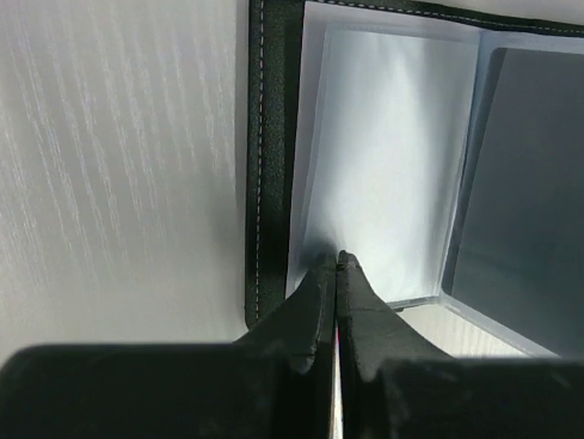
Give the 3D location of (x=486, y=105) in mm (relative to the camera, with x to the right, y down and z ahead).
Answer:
(64, -37, 147)

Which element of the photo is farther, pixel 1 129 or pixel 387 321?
pixel 1 129

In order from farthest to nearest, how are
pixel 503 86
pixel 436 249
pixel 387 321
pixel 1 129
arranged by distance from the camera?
pixel 436 249 → pixel 503 86 → pixel 1 129 → pixel 387 321

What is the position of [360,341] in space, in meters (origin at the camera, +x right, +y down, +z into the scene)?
(0.012, 0.021, 0.079)

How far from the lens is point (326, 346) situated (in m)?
0.078

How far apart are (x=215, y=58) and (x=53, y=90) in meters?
0.040

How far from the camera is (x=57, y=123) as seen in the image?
0.390ft

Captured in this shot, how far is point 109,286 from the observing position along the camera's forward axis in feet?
0.447

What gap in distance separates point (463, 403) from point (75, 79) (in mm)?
117

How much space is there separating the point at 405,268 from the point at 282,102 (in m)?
0.073

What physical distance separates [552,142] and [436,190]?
0.040 metres

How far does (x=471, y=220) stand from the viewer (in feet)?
0.519

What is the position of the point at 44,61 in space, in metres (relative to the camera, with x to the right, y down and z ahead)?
(-0.058, -0.037, 0.114)

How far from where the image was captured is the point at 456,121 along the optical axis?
14.9 centimetres

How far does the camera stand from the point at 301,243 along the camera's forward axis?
5.73 inches

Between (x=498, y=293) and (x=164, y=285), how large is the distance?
0.106m

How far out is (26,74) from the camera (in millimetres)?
113

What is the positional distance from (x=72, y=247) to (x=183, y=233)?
0.029 metres

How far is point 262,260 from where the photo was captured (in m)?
0.145

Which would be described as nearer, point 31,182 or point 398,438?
point 398,438

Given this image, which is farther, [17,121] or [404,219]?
[404,219]

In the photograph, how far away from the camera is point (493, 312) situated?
0.498 feet

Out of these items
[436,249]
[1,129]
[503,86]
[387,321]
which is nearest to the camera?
[387,321]
